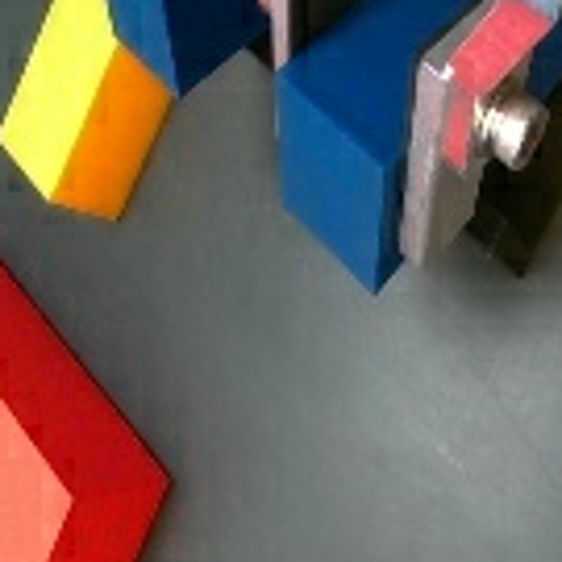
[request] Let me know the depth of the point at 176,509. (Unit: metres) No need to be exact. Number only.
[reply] 0.26
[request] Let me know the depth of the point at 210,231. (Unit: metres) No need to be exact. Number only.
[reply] 0.26
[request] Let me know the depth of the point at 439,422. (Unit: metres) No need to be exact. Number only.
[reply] 0.21
